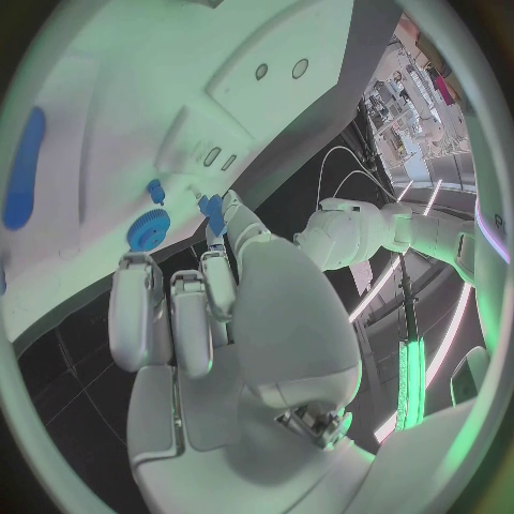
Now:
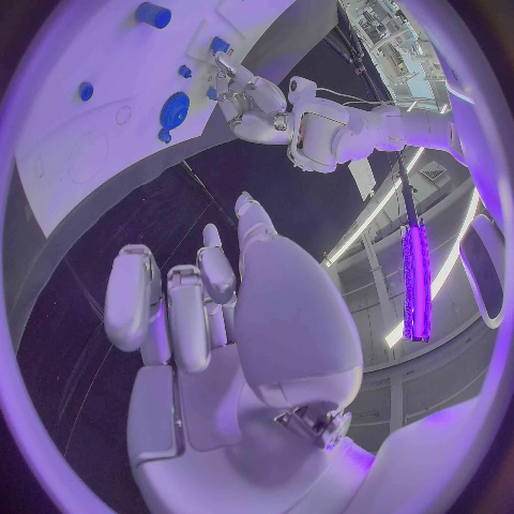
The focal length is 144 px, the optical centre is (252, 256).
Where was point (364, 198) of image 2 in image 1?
[361, 293]
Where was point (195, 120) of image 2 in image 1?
[182, 227]
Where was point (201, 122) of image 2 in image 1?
[191, 227]
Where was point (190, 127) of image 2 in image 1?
[174, 235]
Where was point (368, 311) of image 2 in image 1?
[358, 396]
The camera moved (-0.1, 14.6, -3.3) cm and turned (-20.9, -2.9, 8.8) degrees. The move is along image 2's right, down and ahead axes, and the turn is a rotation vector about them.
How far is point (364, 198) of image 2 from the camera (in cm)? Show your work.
Same point in image 1: (361, 293)
Lens distortion: too large to triangulate
Depth by eye ≈ 99.8 cm
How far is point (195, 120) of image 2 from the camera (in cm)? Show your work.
Same point in image 1: (182, 227)
Lens distortion: too large to triangulate
Depth by eye ≈ 27.2 cm
